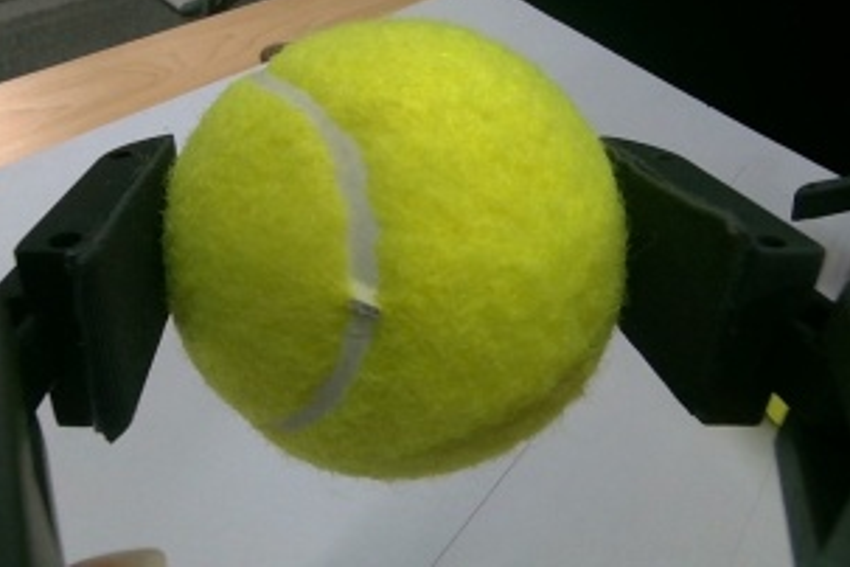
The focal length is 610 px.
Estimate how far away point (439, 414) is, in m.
0.077
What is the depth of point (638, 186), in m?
0.094
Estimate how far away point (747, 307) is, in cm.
7.7
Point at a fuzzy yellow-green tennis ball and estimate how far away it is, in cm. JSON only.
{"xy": [396, 234], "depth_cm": 7.3}
